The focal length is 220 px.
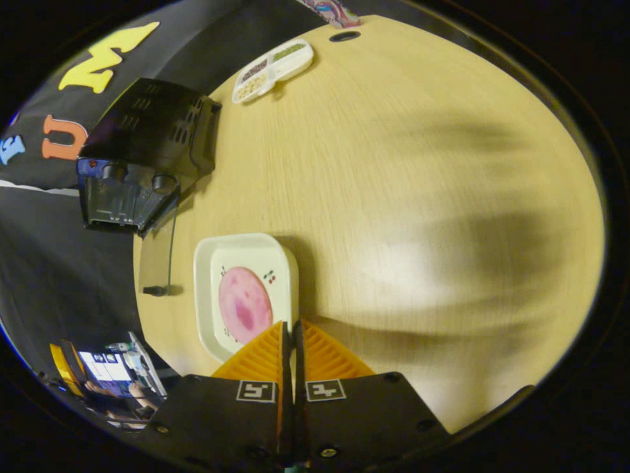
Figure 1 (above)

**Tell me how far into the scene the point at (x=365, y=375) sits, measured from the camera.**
about 0.072 m

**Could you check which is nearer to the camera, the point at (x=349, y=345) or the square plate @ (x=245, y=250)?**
the point at (x=349, y=345)

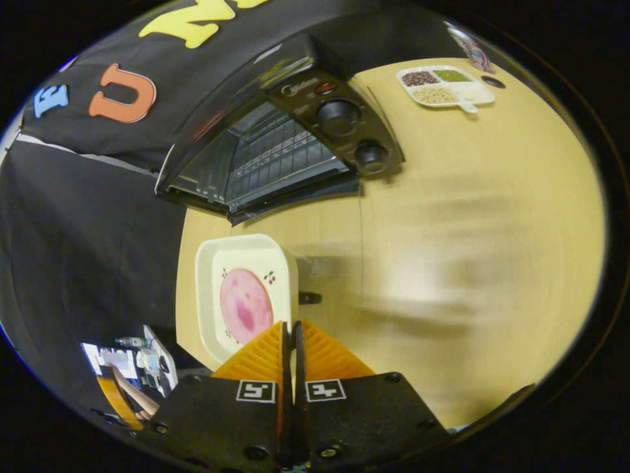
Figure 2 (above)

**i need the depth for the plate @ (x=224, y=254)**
about 0.209 m

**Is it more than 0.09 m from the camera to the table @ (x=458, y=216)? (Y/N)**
Y

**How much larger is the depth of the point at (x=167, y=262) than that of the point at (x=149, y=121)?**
about 0.604 m

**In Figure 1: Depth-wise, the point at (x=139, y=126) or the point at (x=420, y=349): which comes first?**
the point at (x=420, y=349)

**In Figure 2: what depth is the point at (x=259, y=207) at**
about 0.375 m

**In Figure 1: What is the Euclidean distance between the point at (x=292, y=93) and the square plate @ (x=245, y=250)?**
about 0.218 m

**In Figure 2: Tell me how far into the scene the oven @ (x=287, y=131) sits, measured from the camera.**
about 0.345 m

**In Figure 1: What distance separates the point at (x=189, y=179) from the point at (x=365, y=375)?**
about 0.305 m

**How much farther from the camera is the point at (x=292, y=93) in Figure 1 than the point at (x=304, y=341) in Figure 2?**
0.090 m

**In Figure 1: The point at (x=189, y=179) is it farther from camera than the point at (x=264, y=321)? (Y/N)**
Y

